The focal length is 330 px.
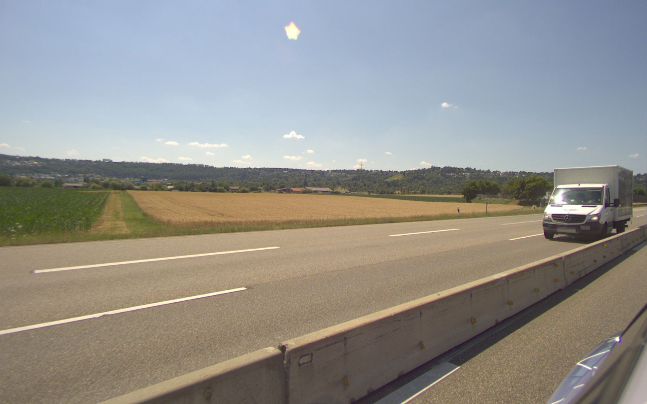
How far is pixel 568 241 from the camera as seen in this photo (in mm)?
12525

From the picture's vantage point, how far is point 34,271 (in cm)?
683

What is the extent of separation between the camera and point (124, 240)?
1167 cm

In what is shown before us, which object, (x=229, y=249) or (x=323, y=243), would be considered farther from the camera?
(x=323, y=243)

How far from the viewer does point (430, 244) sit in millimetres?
11461

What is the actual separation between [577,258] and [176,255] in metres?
9.06

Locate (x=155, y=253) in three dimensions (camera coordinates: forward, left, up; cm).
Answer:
(920, 449, -145)

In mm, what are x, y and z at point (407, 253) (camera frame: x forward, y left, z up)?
(9381, -2483, -1496)

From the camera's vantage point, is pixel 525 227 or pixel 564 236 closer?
pixel 564 236

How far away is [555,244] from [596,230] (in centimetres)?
219

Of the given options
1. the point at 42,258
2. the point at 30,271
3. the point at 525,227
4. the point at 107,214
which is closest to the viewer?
the point at 30,271

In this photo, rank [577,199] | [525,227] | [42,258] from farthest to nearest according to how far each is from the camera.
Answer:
[525,227] → [577,199] → [42,258]

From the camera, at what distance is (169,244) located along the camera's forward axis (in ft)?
36.0

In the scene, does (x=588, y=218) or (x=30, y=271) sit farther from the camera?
(x=588, y=218)

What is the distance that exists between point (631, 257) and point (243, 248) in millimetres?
10684

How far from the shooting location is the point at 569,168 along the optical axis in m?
15.0

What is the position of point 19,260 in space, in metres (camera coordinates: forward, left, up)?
(7.93, 7.12, -1.42)

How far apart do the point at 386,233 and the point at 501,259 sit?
21.1 feet

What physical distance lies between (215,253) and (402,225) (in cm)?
1275

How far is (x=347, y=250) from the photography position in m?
9.80

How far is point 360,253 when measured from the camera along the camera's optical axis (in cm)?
953

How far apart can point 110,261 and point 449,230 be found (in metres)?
14.6

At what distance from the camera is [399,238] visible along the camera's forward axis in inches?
519
